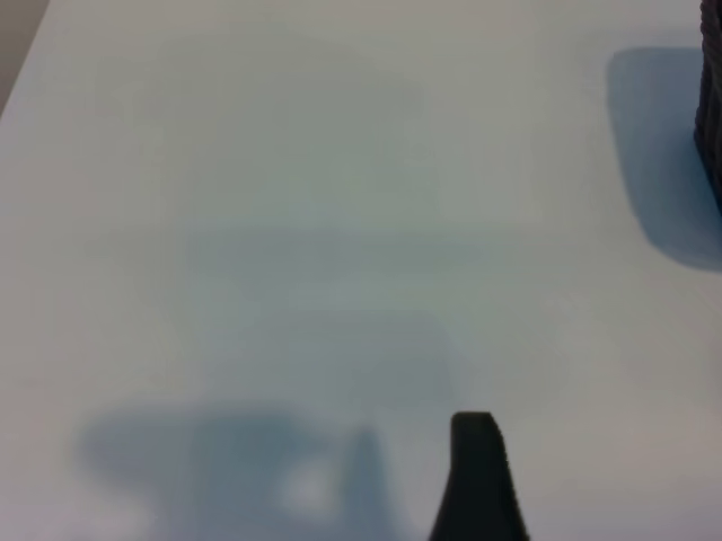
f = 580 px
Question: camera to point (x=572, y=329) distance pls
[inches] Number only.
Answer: 10.0

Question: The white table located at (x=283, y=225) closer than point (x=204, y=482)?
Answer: no

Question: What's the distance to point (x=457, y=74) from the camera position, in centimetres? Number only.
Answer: 33.8

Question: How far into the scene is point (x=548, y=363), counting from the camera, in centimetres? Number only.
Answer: 24.4

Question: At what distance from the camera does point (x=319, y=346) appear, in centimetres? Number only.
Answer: 24.6

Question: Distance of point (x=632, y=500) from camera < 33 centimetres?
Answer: yes

